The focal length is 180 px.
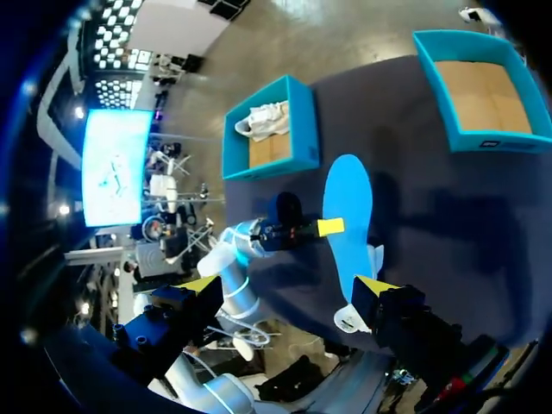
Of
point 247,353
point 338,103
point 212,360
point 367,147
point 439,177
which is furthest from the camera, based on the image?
point 212,360

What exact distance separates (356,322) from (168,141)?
5804mm

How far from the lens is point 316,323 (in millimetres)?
603

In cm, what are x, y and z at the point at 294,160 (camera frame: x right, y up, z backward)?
(1.7, 13.7, -47.3)

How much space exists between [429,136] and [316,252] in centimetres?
50.4

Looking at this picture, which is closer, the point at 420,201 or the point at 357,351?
the point at 420,201

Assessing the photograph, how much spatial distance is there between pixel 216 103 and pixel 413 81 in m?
3.190

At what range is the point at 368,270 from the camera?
257 mm

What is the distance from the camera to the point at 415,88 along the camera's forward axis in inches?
12.96

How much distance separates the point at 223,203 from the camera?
8.156ft

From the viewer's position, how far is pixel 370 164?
46.1 cm

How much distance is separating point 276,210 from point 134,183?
61.07 inches

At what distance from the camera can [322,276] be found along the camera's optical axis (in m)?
0.585

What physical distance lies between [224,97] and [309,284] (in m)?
3.015

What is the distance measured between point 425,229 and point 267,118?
601 mm

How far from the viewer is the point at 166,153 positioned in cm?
359.1

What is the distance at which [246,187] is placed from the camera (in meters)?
0.825

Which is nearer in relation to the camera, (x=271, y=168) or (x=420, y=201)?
(x=420, y=201)

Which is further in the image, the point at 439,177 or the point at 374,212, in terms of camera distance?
the point at 374,212

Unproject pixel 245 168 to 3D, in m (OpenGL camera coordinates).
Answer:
(-0.190, 0.194, -0.778)

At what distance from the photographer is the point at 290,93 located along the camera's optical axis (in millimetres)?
454

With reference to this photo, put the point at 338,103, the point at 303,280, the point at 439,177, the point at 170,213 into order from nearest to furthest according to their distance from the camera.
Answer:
1. the point at 439,177
2. the point at 338,103
3. the point at 303,280
4. the point at 170,213

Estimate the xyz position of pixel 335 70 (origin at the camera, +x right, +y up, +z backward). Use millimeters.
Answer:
(428, 1294, -1243)
